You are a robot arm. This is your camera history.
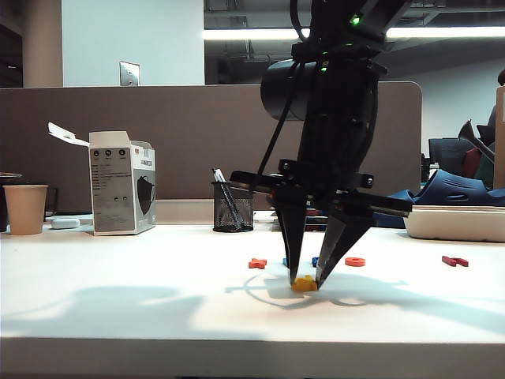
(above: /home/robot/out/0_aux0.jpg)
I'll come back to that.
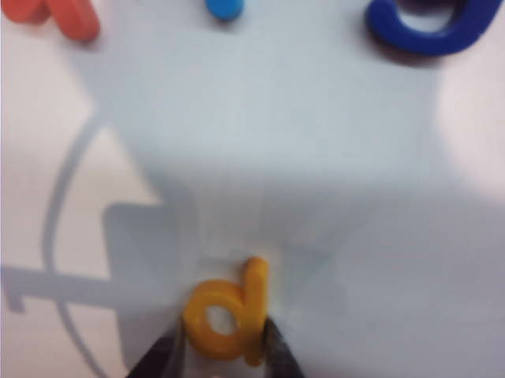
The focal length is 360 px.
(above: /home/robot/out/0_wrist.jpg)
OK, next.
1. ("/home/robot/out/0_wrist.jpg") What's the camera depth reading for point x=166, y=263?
3.9 in
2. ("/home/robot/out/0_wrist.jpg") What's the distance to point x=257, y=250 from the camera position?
3.6 in
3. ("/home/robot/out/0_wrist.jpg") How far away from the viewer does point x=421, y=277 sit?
3.4 in
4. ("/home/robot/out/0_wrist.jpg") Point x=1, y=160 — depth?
3.8 in
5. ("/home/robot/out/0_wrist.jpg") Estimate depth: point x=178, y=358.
3.5 in
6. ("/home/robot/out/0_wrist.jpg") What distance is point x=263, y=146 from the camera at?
3.2 in
